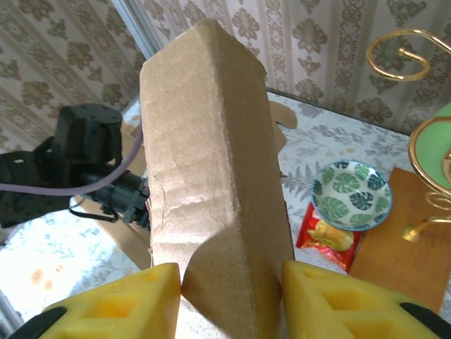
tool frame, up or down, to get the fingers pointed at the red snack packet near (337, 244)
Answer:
down
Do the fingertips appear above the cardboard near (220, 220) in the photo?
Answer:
no
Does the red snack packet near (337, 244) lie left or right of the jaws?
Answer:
right
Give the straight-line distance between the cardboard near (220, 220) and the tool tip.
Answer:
23 millimeters
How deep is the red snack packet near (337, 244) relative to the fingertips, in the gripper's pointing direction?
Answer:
280 millimeters
